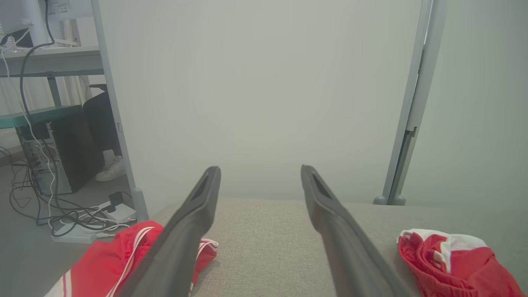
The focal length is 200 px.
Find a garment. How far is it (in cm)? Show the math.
Location: (97, 114)
Endpoints: (94, 97), (106, 149)
Apparent size = sqrt((106 - 94)^2 + (149 - 97)^2) = 53 px
True size: about 39.9 cm
Distance from the camera = focal length * true size / apparent size = 200 * 39.9 / 53 = 150.6 cm
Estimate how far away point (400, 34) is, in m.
0.578
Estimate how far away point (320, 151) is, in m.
0.717
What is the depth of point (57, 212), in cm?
104.4
